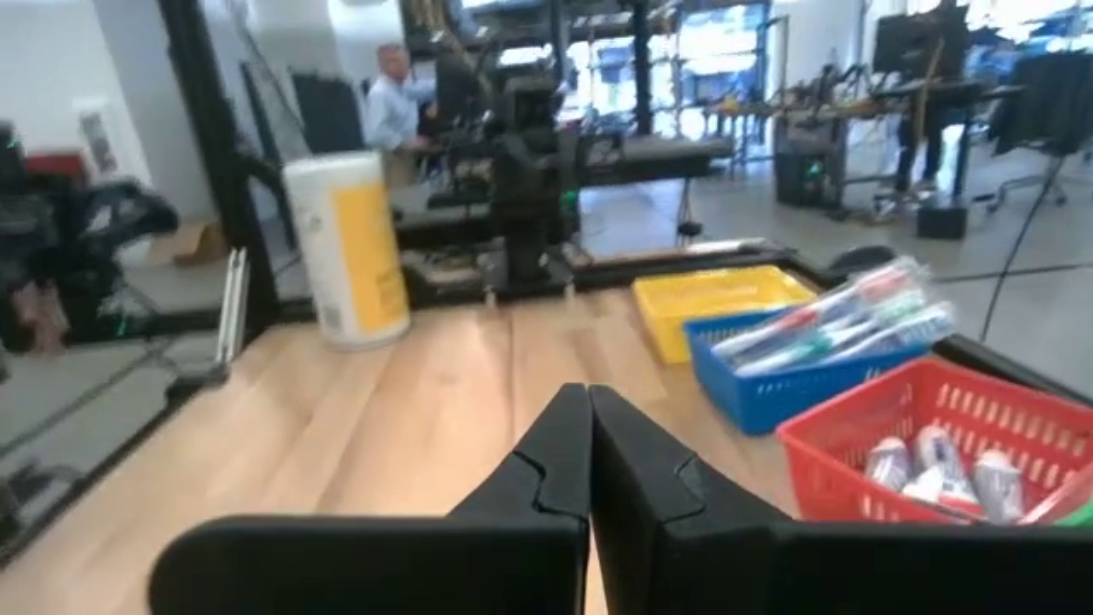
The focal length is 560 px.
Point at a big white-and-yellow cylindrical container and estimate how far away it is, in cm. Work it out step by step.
Pixel: (335, 187)
Opposite edges: (330, 156), (366, 347)
Apparent size = √((366 - 330)² + (347 - 156)²) = 194 px
Actual size ≈ 21.6 cm
Depth = focal length · actual size / apparent size = 560 · 21.6 / 194 = 62.4 cm
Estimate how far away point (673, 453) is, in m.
0.075
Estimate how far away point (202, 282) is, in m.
4.360
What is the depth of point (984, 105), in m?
4.225
